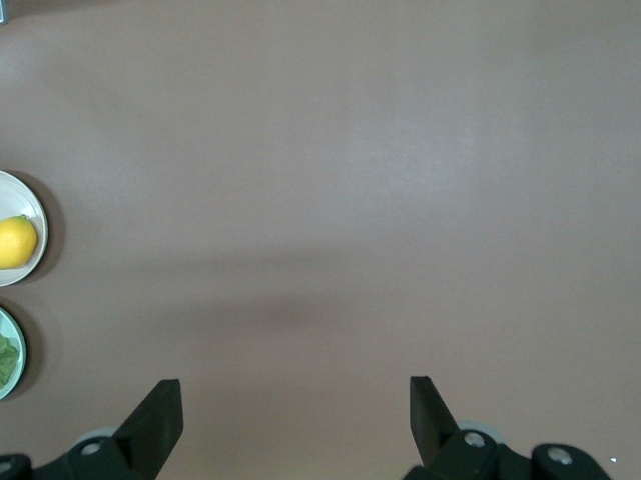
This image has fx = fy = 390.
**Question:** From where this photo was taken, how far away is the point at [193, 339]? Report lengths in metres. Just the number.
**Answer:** 0.655

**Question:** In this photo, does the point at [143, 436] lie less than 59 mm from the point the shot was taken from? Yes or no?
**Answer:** no

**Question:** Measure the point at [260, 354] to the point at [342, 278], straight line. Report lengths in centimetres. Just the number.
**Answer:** 18.9

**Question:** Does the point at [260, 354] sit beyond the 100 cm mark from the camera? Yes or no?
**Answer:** no

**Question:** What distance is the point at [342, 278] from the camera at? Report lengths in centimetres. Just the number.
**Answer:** 63.1

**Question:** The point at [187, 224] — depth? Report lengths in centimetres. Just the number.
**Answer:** 63.9

